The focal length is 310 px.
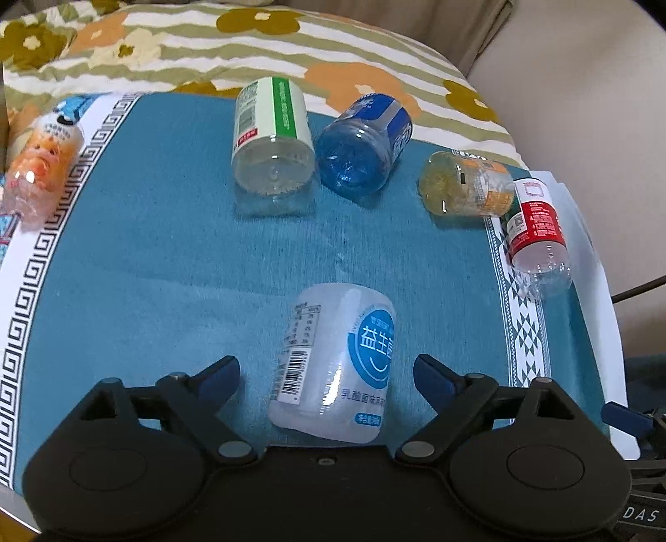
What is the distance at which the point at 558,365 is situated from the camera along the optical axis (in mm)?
251

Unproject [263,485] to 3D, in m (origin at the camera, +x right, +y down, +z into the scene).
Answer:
(-0.012, 0.038, 0.051)

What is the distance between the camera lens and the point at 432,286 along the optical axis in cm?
24.3

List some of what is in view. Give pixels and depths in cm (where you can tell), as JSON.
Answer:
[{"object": "blue round label", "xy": [373, 347]}, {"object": "teal cloth", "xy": [167, 267], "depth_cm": 19.4}]

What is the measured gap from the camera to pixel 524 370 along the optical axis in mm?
238

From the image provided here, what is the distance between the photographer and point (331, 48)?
66.8cm

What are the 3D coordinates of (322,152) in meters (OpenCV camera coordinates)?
(-0.003, -0.105, 0.224)

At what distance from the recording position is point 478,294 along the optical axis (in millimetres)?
254

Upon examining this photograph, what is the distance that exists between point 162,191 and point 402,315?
20.9cm

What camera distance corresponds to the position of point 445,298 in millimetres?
242

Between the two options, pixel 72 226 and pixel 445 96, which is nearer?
pixel 72 226

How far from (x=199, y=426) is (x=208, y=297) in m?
0.14

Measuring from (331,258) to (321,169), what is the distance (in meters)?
0.07

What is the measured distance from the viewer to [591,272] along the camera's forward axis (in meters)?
0.26

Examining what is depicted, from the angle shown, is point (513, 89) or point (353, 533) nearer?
point (353, 533)

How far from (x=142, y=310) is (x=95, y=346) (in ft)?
0.14

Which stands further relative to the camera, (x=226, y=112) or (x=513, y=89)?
(x=513, y=89)

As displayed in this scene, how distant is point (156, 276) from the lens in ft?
0.62
